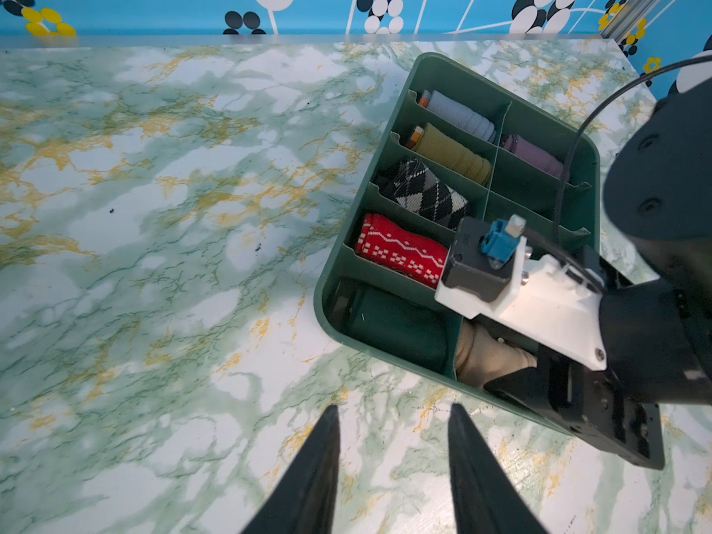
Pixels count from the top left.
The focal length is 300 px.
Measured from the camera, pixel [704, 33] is 0.457 metres away.
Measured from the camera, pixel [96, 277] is 0.276 metres away.
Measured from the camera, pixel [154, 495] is 0.243 metres away.
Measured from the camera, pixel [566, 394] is 0.153 metres away.
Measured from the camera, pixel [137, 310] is 0.274 metres away.
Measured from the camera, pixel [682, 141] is 0.080 metres away.
